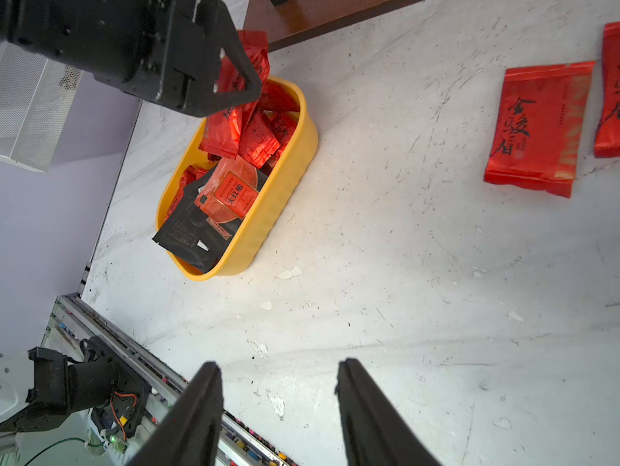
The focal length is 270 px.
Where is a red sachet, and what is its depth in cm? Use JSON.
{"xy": [534, 150], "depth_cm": 21.3}
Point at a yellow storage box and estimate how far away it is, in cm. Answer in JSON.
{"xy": [296, 156], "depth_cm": 30.0}
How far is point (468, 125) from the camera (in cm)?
25.5
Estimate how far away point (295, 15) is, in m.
0.396
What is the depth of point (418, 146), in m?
0.275
